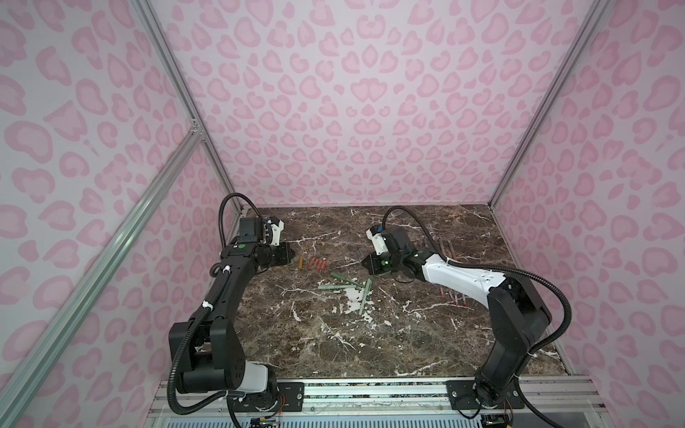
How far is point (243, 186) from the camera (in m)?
1.19
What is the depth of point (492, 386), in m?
0.63
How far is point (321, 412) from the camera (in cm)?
72.5
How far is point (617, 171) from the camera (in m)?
0.70
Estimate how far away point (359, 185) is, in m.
1.18
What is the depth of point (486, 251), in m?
1.06
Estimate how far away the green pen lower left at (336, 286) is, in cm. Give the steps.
True size ≈ 13.7 cm
Opposite edges: (318, 286), (355, 286)
Size in the image = 355 − 318 = 37 px
Focal length ≈ 270 px
Distance = focal length × true size ÷ size in the image = 270 × 13.7 ÷ 37 = 100.0 cm
